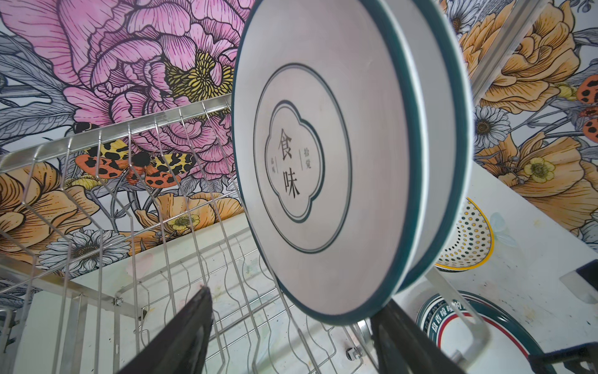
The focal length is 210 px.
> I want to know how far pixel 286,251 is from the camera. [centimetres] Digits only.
16.6
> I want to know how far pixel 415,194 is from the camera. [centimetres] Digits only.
6.5
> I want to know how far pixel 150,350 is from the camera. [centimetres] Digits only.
6.2
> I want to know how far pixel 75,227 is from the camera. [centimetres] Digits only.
35.8
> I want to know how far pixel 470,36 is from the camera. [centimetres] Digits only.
48.5
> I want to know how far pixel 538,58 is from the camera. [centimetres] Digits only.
49.7
